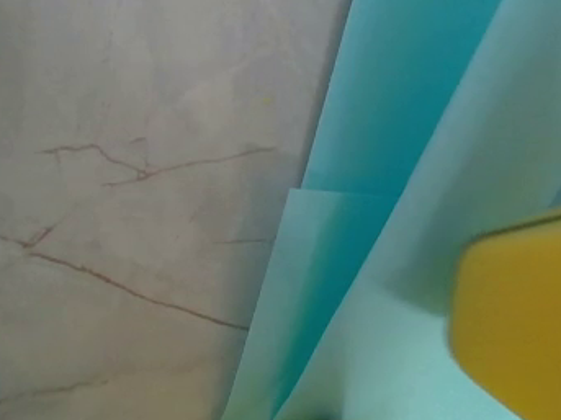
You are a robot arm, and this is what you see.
Answer this for the image: point (399, 379) closer to the camera than point (538, 376)?
no

Give me the range from the camera to point (409, 85). A rough figure will do.
~88 millimeters

What's the camera's distance to point (524, 79)? A rough figure will do.
~99 millimeters

